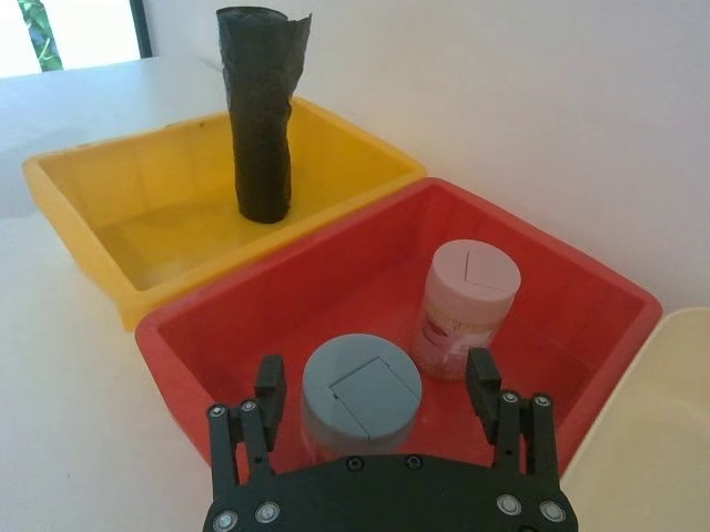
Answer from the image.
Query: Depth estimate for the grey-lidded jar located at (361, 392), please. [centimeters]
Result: 17.7 centimeters
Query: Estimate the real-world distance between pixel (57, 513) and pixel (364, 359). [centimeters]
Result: 17.1 centimeters
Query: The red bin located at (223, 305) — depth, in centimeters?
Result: 23.5 centimeters
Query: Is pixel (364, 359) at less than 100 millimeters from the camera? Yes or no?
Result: no
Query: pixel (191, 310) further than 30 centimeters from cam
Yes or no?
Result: no
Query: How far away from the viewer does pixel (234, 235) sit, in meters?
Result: 0.369 meters
